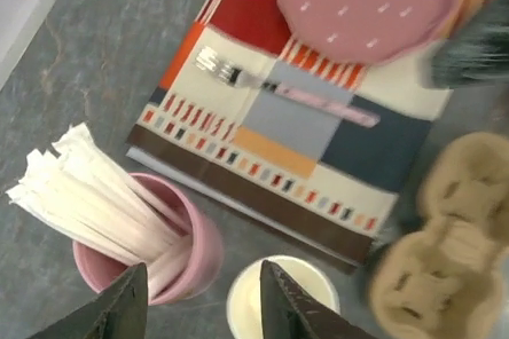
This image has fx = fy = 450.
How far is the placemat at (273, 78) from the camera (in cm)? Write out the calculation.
Real size ≈ 29.6 cm
Edges: (188, 33), (415, 154)
Size in the image = √((415 - 188)² + (154 - 33)²) = 257 px
Distance from the camera = focal length × real size / size in the image = 450 × 29.6 / 257 = 51.8 cm
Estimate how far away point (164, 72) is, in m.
0.541
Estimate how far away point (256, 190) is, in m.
0.506
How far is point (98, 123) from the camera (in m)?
0.552
